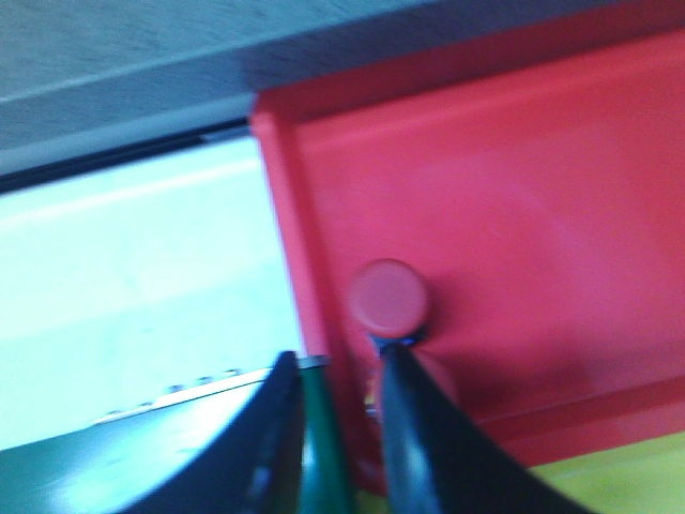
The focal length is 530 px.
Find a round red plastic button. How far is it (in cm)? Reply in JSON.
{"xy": [390, 296], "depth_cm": 24.1}
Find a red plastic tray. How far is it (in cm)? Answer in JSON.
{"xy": [514, 181], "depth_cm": 33.5}
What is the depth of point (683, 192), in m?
0.323
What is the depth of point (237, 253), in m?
0.337
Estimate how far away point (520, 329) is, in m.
0.307
